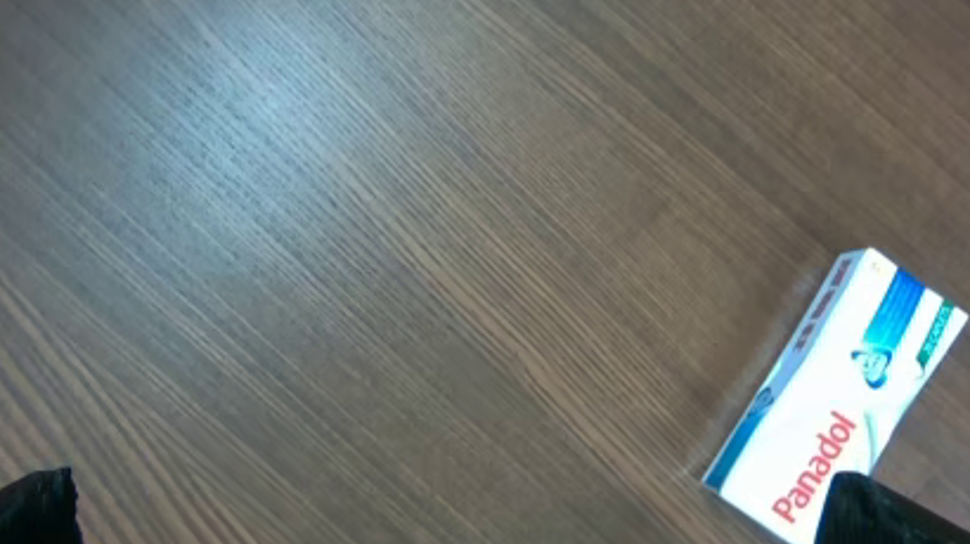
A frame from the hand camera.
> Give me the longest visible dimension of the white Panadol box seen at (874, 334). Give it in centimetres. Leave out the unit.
11.8
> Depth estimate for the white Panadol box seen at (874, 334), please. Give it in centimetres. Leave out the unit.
30.9
